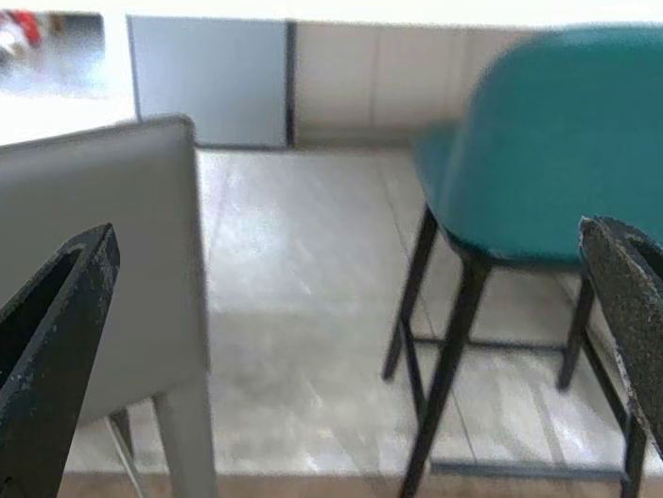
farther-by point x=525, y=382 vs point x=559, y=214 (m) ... 0.64
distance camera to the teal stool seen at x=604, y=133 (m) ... 0.67
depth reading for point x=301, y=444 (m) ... 1.19
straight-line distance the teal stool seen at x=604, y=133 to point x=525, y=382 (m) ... 0.84
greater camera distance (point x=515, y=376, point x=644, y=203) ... point x=515, y=376
